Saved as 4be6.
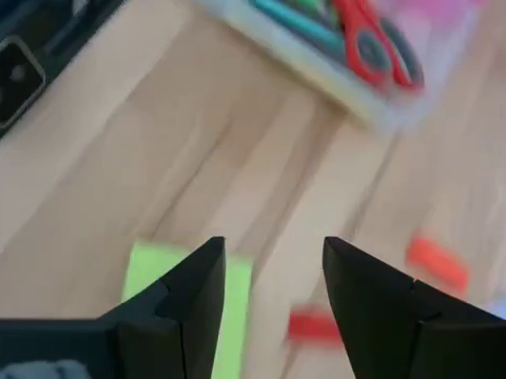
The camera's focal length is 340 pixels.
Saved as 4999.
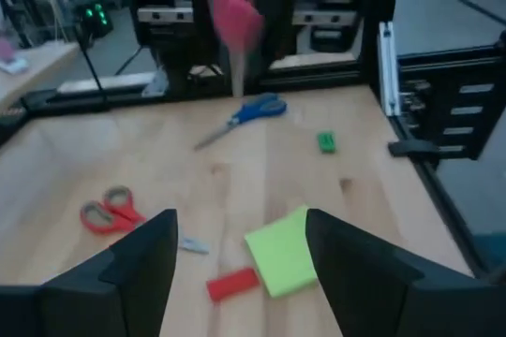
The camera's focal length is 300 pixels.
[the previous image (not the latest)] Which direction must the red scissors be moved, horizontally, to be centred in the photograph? left
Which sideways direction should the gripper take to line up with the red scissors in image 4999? left
